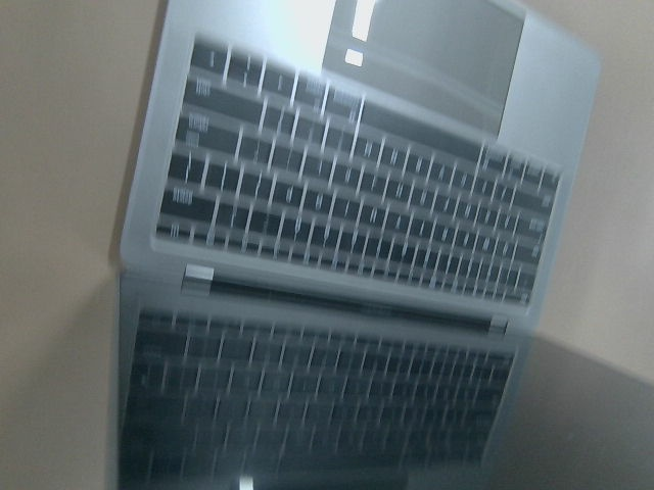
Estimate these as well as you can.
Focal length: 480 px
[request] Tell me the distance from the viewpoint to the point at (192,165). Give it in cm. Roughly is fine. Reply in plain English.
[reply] In camera coordinates, the point at (192,165) has a depth of 25 cm.
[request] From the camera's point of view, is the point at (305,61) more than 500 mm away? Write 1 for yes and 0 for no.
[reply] 0
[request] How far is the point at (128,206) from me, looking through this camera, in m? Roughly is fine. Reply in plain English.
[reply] Relative to the camera, the point at (128,206) sits at a depth of 0.24 m.
